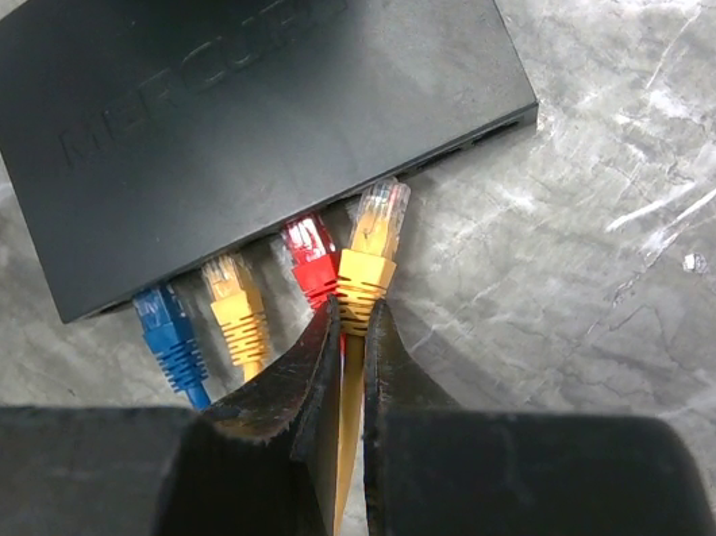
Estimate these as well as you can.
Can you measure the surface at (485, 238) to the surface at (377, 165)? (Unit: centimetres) 4.1 cm
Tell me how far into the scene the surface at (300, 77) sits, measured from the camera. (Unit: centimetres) 14.3 cm
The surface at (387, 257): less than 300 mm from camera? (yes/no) Yes
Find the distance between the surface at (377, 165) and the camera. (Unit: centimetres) 13.9 cm
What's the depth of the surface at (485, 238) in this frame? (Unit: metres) 0.155 m
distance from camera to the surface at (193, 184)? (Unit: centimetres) 15.5 cm
